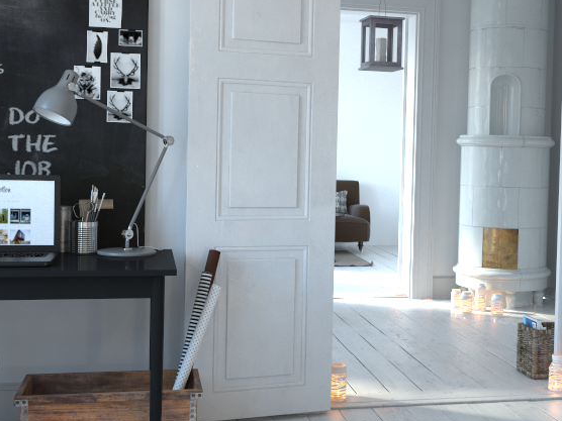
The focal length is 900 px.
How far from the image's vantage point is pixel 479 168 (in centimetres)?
683

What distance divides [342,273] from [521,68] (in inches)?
116

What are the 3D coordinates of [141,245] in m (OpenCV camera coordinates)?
(-0.59, 0.15, 3.91)

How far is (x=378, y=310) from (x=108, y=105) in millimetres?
3441

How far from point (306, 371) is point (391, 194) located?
7490mm

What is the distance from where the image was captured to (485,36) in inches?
268

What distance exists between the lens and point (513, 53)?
265 inches

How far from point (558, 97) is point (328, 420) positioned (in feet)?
14.2

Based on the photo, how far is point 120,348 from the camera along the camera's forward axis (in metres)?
3.99

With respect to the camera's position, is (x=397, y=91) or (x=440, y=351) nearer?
(x=440, y=351)

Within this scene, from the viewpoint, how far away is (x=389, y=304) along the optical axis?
7004 mm

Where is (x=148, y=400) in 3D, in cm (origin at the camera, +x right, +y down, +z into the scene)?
(-49, 70, 341)

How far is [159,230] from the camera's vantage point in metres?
3.98

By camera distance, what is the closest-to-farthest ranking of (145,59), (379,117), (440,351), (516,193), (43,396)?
(43,396), (145,59), (440,351), (516,193), (379,117)

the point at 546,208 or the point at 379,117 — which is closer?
the point at 546,208

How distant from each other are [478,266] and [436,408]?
2864 mm

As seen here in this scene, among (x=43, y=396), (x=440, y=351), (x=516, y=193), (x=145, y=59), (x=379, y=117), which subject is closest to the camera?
(x=43, y=396)

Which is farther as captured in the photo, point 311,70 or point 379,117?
point 379,117

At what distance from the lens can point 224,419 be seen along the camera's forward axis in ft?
12.9

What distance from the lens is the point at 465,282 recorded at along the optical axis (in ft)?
22.9

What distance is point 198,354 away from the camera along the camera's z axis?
3869 millimetres

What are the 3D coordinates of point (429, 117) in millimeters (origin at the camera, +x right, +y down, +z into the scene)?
(1201, -755, 7185)

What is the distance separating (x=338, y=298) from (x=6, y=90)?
398 cm
